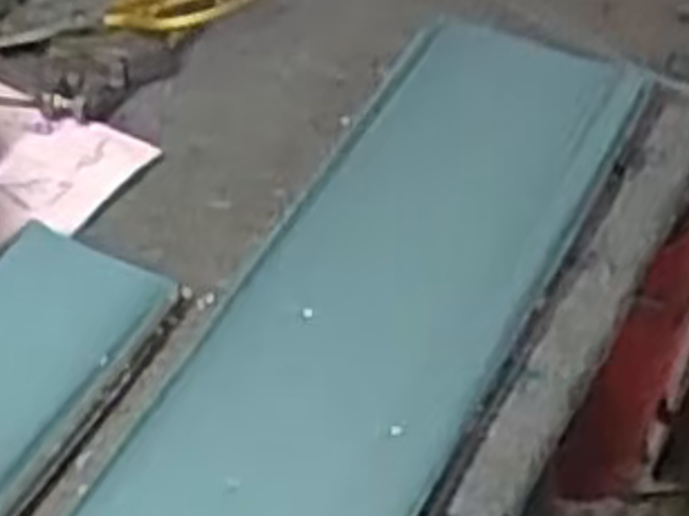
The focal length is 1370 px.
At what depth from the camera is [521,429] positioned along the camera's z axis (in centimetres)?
64.3

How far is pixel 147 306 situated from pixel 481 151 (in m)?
0.205

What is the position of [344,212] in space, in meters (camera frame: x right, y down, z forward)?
(-0.001, -0.023, 0.701)

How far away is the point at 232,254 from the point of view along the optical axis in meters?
0.703

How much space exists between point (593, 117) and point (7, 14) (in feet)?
1.197

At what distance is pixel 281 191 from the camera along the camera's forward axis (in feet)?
2.443

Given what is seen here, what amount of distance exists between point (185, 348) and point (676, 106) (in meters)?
0.339

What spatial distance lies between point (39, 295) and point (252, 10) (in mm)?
272

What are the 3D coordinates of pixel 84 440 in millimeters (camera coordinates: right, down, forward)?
(-115, 82, 604)

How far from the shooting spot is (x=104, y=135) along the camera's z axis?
760 mm

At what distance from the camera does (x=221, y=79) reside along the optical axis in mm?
813

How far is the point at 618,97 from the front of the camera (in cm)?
80.6

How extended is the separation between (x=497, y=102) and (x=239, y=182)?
5.84 inches

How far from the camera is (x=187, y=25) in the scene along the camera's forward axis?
80.5cm

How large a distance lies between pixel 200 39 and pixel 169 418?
0.294m

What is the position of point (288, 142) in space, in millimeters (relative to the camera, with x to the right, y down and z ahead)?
(-32, -65, 771)

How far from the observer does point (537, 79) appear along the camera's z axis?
0.798 m

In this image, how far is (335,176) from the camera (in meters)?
0.711
